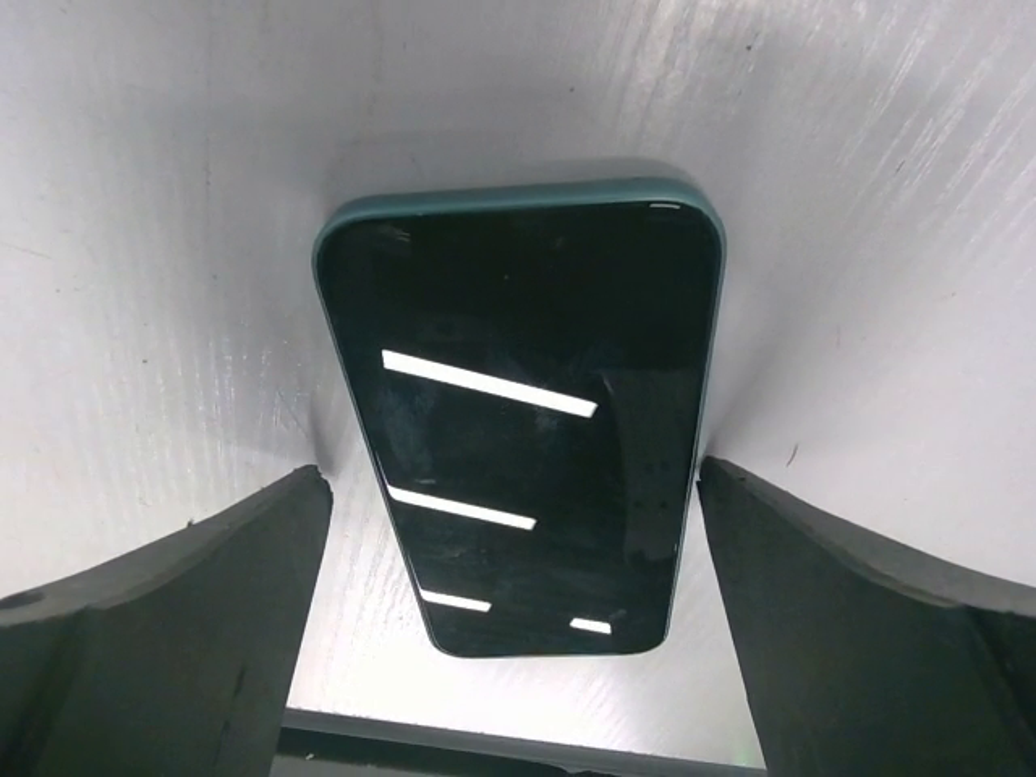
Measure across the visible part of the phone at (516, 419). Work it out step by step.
Real size ≈ 7.0 cm
Edge pixels: (360, 423), (700, 415)
Size in the image = sqrt((700 - 360)^2 + (423 - 415)^2) = 340 px
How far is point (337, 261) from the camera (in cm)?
10.9
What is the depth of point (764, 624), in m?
0.109
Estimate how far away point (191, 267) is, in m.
0.120
